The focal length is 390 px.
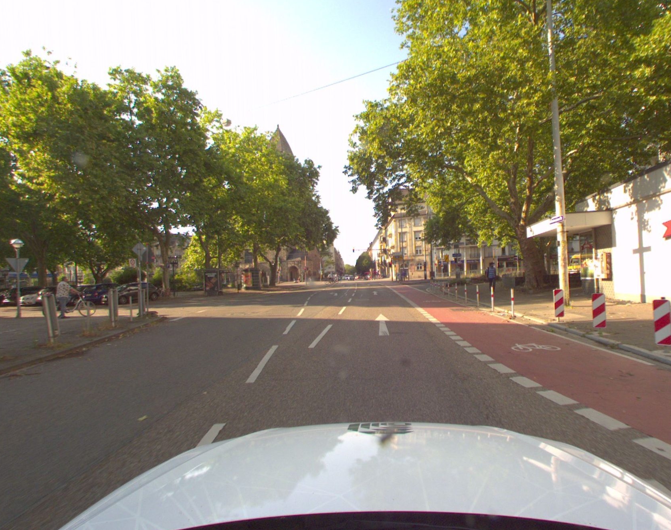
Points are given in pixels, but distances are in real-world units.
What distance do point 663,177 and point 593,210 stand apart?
337 cm

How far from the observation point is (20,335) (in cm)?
1204

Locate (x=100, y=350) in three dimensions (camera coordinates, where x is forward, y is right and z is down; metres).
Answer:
(9.39, -5.27, 1.94)

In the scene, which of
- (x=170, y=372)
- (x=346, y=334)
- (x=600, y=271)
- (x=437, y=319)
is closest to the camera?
(x=170, y=372)

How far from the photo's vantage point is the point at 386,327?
10.4 metres

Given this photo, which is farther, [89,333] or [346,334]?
[89,333]

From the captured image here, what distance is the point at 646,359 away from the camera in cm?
585

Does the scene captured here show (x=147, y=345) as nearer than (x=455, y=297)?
Yes

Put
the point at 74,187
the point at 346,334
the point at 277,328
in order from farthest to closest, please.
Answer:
the point at 74,187, the point at 277,328, the point at 346,334

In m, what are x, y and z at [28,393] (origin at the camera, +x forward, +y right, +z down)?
(5.78, -4.18, 1.75)

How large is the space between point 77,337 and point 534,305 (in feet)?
48.2

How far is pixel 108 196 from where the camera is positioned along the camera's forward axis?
26162mm

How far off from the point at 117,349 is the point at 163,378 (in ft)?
13.1

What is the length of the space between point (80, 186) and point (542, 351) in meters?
26.3

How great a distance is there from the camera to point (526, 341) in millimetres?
7716

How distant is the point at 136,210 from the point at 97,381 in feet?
91.7

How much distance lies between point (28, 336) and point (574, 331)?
14.5 meters

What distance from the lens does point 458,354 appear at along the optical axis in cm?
679

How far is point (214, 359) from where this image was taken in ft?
23.7

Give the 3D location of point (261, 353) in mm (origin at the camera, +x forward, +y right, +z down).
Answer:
(7570, -1356, 1673)

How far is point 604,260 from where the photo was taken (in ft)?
47.2

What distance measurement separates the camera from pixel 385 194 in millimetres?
28043

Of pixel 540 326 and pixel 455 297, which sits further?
pixel 455 297
